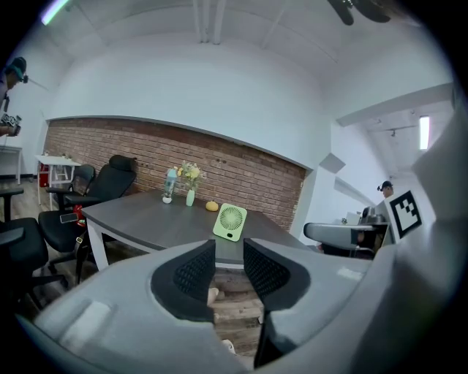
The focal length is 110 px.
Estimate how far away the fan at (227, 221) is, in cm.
55.0
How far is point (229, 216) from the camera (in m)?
0.543
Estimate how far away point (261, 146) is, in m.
1.067
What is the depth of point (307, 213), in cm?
118.2
